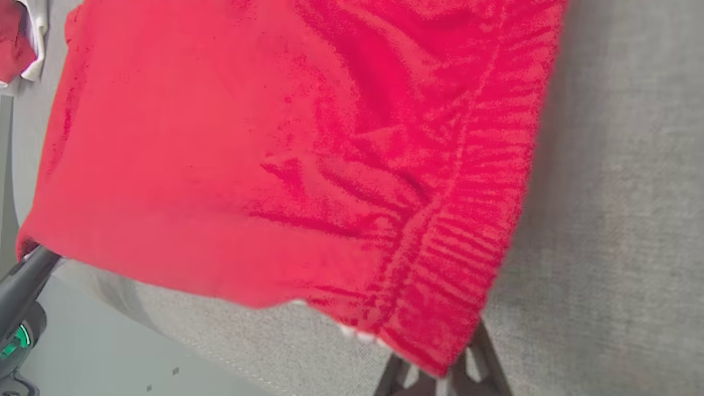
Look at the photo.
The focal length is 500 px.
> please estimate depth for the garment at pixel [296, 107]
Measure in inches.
That's 6.1 in.
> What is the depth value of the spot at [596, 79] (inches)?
I'd estimate 3.7 in.
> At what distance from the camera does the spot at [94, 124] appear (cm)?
That's 26.2 cm.
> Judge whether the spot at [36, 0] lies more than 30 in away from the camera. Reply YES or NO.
NO
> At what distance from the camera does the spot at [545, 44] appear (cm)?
Estimated at 9.9 cm.
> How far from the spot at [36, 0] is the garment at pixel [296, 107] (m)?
Around 0.356 m.
